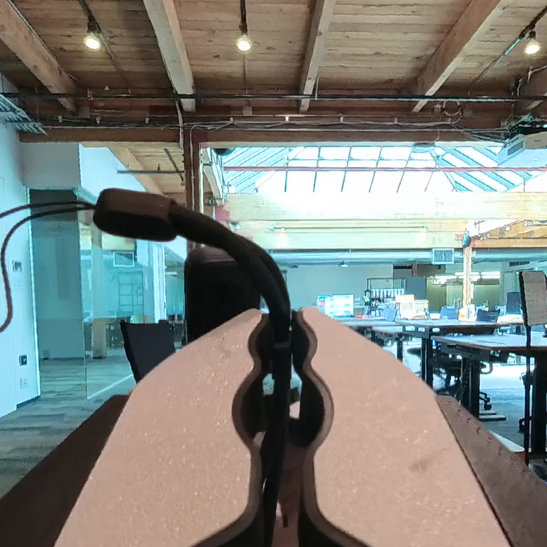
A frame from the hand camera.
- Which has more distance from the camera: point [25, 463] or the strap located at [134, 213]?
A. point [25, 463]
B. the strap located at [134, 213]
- A
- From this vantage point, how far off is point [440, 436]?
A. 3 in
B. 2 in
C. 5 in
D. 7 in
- A
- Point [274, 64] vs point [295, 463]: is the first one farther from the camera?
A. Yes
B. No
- A
